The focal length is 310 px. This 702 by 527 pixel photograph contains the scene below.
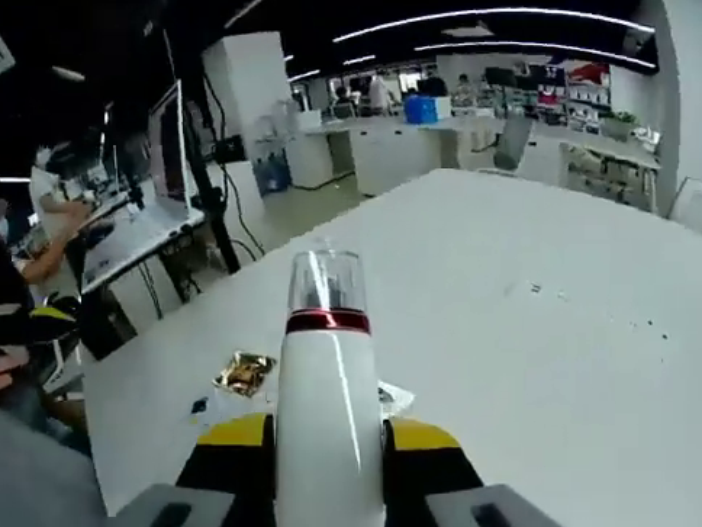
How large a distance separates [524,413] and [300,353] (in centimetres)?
24.7

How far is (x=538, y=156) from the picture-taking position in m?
1.715

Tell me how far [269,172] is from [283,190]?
31.9 cm

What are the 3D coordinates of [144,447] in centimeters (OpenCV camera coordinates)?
(-23.8, 21.0, 24.3)

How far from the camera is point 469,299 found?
0.393 metres

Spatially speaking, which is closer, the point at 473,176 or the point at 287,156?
the point at 473,176

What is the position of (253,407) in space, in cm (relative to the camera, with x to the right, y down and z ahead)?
(-10.6, 15.6, 29.5)

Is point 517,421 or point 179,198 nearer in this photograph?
point 517,421

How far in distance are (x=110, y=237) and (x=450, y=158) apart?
278.7 cm

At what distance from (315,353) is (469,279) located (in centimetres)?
37.7

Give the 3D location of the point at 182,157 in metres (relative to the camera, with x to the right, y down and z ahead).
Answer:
(-0.285, -0.187, 0.442)

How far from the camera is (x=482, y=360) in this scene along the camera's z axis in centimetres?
30.0

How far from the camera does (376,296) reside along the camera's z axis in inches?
17.11

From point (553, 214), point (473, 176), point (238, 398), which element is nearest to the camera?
point (238, 398)

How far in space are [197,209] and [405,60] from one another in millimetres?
5628

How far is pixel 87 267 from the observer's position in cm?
43.7

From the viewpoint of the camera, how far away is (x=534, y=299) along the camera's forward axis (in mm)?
367

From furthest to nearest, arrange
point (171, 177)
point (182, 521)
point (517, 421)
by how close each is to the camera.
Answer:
point (171, 177)
point (517, 421)
point (182, 521)

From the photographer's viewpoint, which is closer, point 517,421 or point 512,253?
point 517,421

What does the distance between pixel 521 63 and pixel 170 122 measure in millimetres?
5769

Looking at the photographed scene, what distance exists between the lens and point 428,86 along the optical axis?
4665 millimetres

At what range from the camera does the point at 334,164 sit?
3778 millimetres

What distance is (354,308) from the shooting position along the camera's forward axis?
0.128 metres
